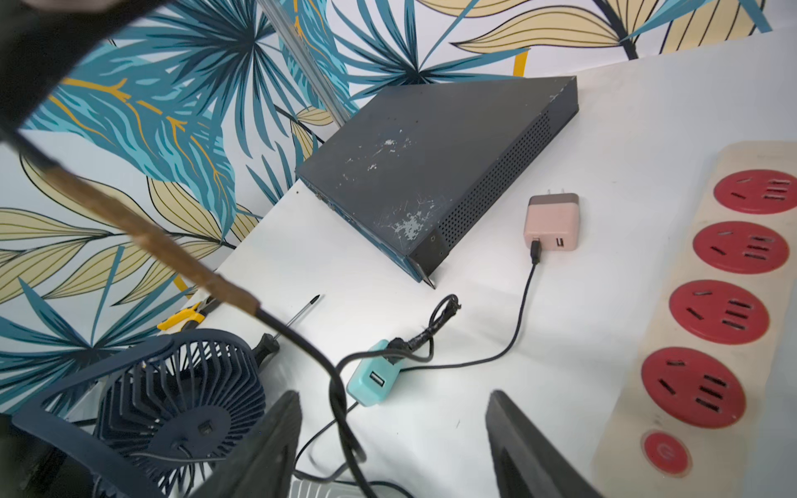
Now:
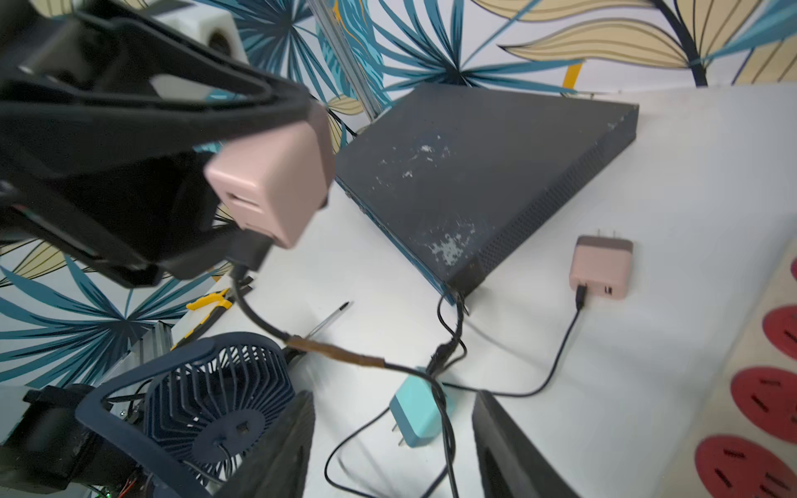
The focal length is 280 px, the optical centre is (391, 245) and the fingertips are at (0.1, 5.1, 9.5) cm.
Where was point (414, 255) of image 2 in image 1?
[380, 239]
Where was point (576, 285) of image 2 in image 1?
[530, 241]
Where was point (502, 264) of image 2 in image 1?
[465, 237]
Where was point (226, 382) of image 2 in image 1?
[186, 380]
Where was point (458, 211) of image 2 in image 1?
[419, 191]
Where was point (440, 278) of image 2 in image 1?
[403, 253]
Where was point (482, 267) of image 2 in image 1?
[444, 240]
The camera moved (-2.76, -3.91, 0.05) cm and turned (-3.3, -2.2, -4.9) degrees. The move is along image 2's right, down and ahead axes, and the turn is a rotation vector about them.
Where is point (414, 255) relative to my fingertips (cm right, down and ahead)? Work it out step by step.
Match in image 1: (380, 239)
Lens distortion: small
With the camera's turn undone = (380, 239) rotated by (3.3, 2.2, 4.9) degrees = (392, 222)
Shift in y = 222 - 255 = -33 px
Pixels from centre = 222 - 245 = -23 px
Depth = (focal length · move down - pixels from centre · move ahead) / shift = (280 · (-3.91) - (-23) · 0.05) / (-33) = (-1094.8 - (-1.15)) / (-33) = -1093.65 / (-33) = 33.1 cm
Right of the camera = (x - centre x) · depth / focal length = (414 - 391) · 33.1 / 280 = 2.7 cm
Down from the camera = (y - centre y) · depth / focal length = (255 - 245) · 33.1 / 280 = 1.2 cm
Offset = (right, down, depth) - fingertips = (2.7, 1.2, 33.1) - (0.1, 5.1, 9.5) = (2.6, -3.9, 23.6) cm
Between the fingers? no
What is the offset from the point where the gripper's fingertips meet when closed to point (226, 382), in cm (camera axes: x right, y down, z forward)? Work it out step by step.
Match in image 1: (186, 380)
Lens distortion: small
With the camera's turn undone = (186, 380) rotated by (3.3, 2.2, 4.9) degrees = (197, 341)
Shift in y = 341 - 382 = -41 px
Pixels from centre = 341 - 245 = 96 px
Depth = (focal length · move down - pixels from centre · move ahead) / shift = (280 · (-3.91) - 96 · 0.05) / (-41) = (-1094.8 - 4.8) / (-41) = -1099.6 / (-41) = 26.8 cm
Right of the camera ≈ -15.8 cm
Down from the camera ≈ 12.3 cm
Offset = (right, down, depth) - fingertips = (-15.8, 12.3, 26.8) - (0.1, 5.1, 9.5) = (-15.9, 7.2, 17.3) cm
Between the fingers? no
